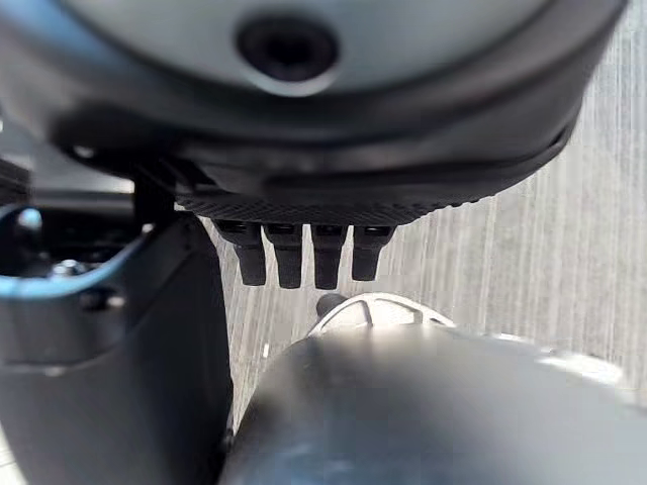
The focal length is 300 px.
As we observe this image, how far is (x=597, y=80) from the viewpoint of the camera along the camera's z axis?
0.507m

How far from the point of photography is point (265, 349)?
62.9cm

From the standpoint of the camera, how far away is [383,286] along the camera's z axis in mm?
574

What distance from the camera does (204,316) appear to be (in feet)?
0.216

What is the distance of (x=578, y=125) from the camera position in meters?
0.509

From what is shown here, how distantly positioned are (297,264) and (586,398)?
0.500ft

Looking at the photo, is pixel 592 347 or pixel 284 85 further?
pixel 592 347

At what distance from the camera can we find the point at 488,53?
0.142 ft

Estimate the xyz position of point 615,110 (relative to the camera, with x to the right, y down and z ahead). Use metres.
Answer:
(0.488, -0.242, 0.496)

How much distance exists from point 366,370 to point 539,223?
54.9 centimetres

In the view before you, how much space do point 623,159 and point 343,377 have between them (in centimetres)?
65.3

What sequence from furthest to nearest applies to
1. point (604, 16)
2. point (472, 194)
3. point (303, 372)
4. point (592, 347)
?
point (592, 347) → point (303, 372) → point (472, 194) → point (604, 16)

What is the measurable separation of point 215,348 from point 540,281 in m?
0.581

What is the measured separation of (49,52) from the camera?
1.55 inches

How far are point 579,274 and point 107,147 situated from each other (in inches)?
24.85

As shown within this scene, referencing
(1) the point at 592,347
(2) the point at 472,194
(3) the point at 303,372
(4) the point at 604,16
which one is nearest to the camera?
(4) the point at 604,16

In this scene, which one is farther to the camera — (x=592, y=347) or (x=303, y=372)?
(x=592, y=347)

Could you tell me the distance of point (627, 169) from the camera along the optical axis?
0.483m

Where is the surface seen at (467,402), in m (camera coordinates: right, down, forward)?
(0.040, 0.040, 0.083)

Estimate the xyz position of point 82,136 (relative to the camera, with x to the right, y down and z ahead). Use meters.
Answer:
(-0.039, -0.019, 0.049)

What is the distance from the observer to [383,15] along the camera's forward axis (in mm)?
40

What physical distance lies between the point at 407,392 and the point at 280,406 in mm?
35
